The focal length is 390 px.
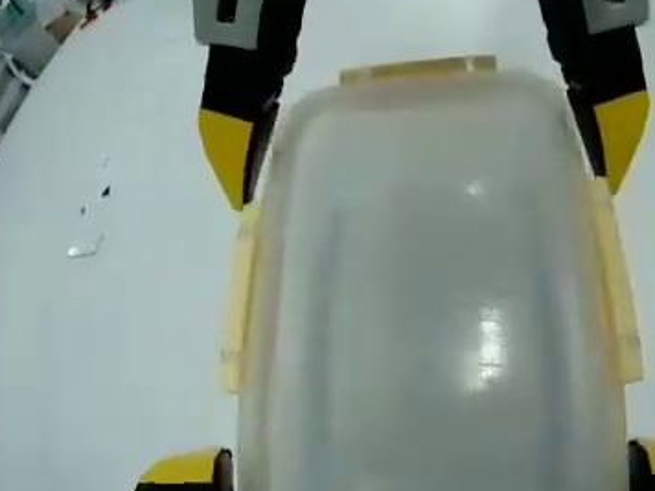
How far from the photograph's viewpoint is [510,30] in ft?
0.759

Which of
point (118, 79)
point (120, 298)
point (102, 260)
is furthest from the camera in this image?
point (118, 79)

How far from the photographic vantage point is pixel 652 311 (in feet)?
0.429

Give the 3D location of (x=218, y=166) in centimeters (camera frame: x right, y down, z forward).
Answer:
(-4.0, -2.8, 13.5)

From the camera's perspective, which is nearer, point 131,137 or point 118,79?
point 131,137

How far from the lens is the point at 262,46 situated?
0.350 feet

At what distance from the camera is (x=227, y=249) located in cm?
22.6

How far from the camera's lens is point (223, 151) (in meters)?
0.131

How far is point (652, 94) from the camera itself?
0.572 ft

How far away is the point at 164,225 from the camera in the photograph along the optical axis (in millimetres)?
255

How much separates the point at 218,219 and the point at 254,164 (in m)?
0.110

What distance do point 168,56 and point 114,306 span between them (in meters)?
0.280

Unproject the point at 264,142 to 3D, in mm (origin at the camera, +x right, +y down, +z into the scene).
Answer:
(-23, -35, 133)

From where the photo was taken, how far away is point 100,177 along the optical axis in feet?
1.049

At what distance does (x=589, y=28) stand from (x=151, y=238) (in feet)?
0.878

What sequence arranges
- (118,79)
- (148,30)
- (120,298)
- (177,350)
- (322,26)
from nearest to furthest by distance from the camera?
1. (177,350)
2. (120,298)
3. (322,26)
4. (118,79)
5. (148,30)

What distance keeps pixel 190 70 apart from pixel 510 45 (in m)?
0.283

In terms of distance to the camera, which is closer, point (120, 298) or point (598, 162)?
point (598, 162)

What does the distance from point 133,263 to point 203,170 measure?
0.081 m

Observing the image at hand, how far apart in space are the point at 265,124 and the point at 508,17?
0.231 meters

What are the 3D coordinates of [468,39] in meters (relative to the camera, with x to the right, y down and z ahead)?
(0.091, -0.149, 0.238)

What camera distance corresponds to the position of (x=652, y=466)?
0.194ft

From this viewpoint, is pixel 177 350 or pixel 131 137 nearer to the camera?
pixel 177 350
